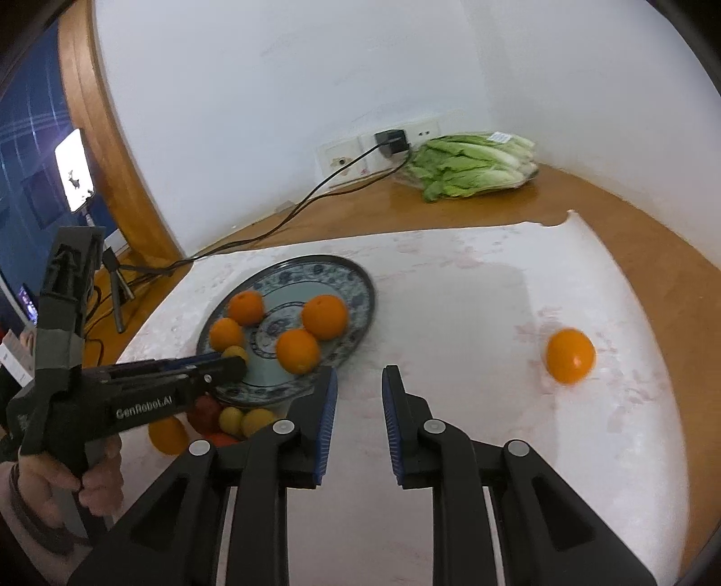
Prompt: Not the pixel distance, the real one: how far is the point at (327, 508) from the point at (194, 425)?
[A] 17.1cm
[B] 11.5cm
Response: [B] 11.5cm

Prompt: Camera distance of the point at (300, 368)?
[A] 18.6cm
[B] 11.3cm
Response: [A] 18.6cm

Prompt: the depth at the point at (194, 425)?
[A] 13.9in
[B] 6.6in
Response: [B] 6.6in

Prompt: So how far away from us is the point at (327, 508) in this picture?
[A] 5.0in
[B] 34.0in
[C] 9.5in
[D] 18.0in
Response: [A] 5.0in

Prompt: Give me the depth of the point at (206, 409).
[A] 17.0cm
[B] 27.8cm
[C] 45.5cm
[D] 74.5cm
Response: [A] 17.0cm

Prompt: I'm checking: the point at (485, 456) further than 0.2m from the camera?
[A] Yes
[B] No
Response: [B] No

